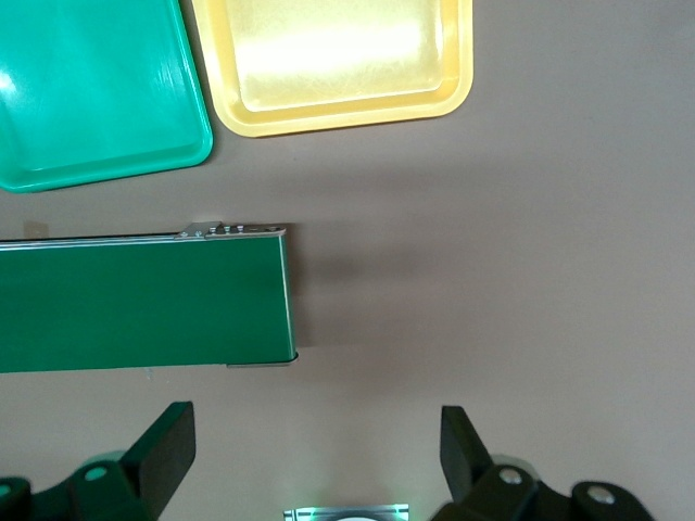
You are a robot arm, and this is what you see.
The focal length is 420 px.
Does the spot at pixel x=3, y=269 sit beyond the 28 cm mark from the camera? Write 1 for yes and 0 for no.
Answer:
1
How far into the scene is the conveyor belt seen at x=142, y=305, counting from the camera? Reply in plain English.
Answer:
Along the camera's viewing axis, the conveyor belt seen at x=142, y=305 is 45.5 cm out.
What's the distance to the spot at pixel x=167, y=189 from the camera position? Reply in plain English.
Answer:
Measured from the camera, the spot at pixel x=167, y=189 is 48.5 cm away.
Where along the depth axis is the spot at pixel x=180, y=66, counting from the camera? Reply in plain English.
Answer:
The camera depth at the spot at pixel x=180, y=66 is 43.7 cm.
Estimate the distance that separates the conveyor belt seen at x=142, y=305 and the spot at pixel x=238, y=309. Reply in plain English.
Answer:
A string stretched from the conveyor belt seen at x=142, y=305 to the spot at pixel x=238, y=309 would measure 10.3 cm.
